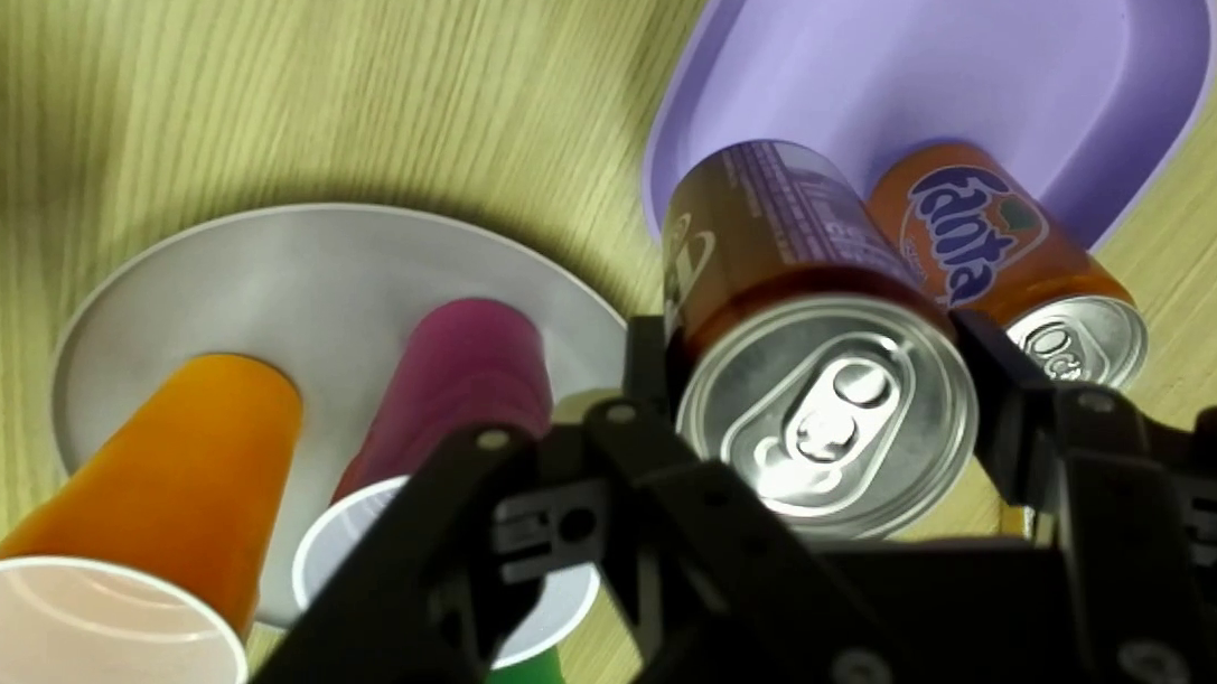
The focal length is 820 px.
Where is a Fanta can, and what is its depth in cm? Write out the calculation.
Pixel: (974, 225)
Endpoints: (896, 162), (1118, 384)
Size in pixels = √((1118 − 896)² + (384 − 162)²) = 314 px
Real size ≈ 11.1 cm
Depth = focal length × real size ÷ size in pixels = 820 × 11.1 ÷ 314 = 29.0 cm
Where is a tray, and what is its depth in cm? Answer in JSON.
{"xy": [942, 11], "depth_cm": 29.4}
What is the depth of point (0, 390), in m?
0.35
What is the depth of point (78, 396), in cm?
33.8
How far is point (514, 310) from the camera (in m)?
0.34
